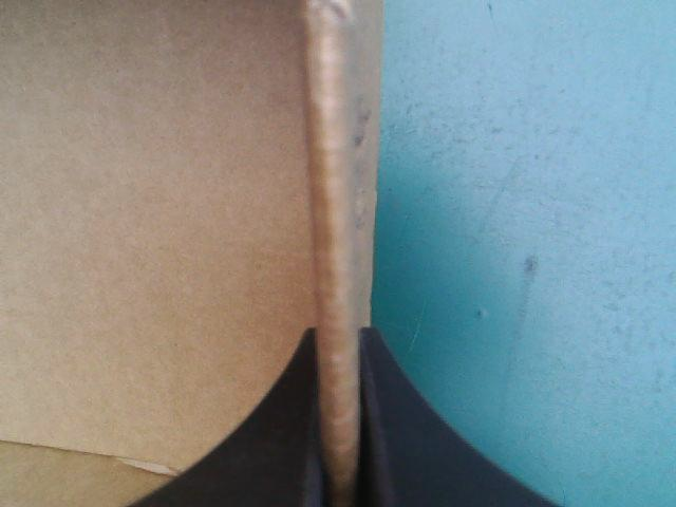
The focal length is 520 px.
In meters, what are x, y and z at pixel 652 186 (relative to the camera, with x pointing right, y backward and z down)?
(0.163, -0.271, -0.022)

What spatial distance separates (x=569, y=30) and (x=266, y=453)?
0.941 feet

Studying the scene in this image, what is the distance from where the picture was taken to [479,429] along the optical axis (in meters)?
0.289

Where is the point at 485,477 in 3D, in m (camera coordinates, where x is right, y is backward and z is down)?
(0.019, -0.066, 0.031)

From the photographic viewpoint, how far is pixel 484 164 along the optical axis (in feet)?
0.961

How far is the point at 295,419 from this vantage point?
80 mm

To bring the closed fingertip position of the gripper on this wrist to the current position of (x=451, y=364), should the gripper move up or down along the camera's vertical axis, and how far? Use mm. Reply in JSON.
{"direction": "down", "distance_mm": 44}

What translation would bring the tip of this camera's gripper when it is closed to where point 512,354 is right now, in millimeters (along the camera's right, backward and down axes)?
(95, -164, 36)

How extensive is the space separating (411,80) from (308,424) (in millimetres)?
257

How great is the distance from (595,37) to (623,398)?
0.190 meters

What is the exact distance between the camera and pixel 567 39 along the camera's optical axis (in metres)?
0.284

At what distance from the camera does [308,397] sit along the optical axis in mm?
87

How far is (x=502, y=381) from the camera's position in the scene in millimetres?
287

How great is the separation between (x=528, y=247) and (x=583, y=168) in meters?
0.051

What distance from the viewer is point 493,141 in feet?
0.958

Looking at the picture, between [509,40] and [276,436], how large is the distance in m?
0.274

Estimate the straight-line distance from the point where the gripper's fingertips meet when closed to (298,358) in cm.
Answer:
2.3

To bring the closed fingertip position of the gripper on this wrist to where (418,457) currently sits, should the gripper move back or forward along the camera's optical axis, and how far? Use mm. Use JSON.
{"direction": "back", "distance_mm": 52}

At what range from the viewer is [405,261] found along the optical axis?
0.992ft

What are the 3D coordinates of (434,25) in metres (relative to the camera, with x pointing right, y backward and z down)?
(0.056, -0.302, -0.117)

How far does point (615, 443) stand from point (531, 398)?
0.147ft

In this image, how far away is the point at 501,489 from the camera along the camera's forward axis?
6.3 cm
